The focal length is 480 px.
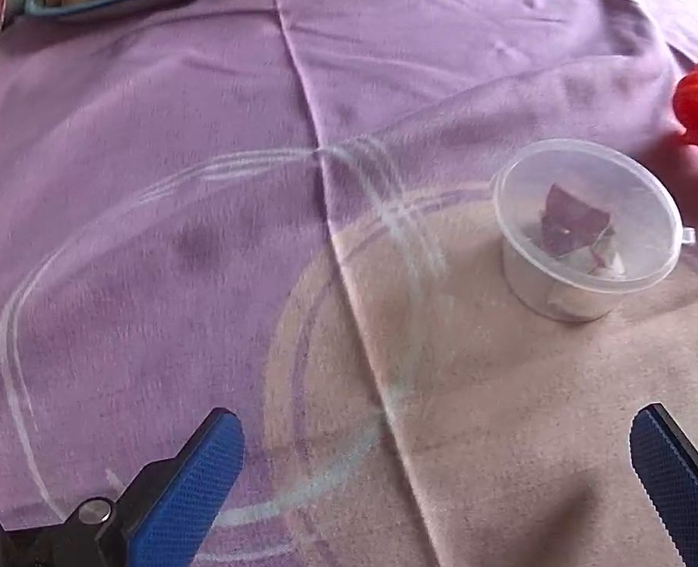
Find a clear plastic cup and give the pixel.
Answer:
(589, 228)

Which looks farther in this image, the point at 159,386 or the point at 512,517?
the point at 159,386

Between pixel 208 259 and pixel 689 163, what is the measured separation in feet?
0.660

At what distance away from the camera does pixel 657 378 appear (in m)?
0.118

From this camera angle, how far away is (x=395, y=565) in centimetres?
9.9

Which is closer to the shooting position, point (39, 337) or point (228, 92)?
point (39, 337)

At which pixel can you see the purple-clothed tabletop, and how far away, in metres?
(128, 247), 0.153 metres

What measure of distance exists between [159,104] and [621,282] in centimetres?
21.1

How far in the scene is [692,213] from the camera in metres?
0.152

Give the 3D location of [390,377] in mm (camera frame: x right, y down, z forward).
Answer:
(11, 25, 127)

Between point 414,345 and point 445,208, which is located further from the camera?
point 445,208

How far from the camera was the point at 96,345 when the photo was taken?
13.7cm

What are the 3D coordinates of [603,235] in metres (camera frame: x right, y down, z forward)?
(0.068, -0.013, 0.116)

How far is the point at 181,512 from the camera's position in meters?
0.083

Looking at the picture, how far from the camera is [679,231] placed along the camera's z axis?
113mm

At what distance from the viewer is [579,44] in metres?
0.227

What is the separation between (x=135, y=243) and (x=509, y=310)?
0.411 feet

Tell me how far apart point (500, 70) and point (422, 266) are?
0.127 metres

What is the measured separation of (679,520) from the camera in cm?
6.9
